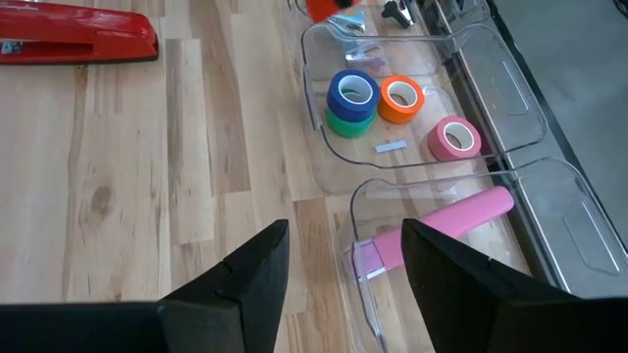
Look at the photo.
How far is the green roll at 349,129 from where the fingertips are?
My estimate: 30.3 centimeters.
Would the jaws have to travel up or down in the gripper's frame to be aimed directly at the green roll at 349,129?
Move the gripper down.
